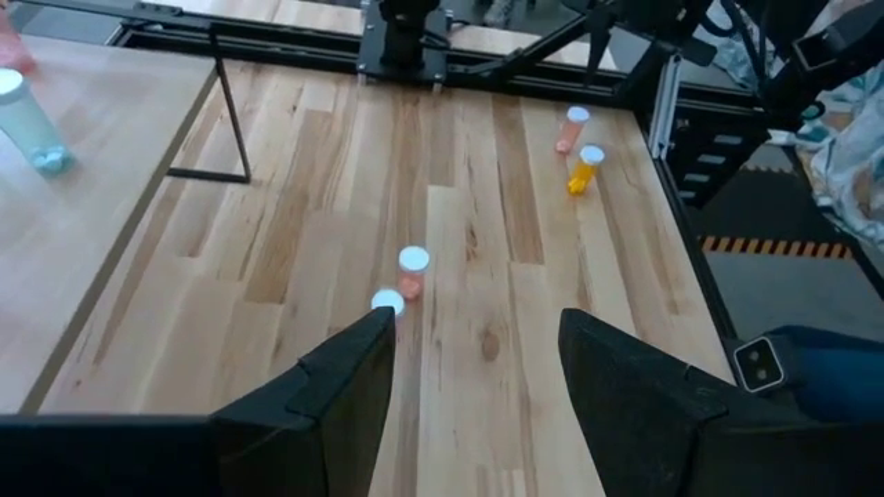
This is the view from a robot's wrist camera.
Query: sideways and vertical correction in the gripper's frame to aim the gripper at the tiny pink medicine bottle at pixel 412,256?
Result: left by 4.0 cm, down by 8.5 cm
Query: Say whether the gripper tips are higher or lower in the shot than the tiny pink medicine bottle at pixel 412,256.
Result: lower
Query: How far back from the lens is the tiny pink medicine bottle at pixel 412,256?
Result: 40.0 cm
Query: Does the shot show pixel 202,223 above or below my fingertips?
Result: above
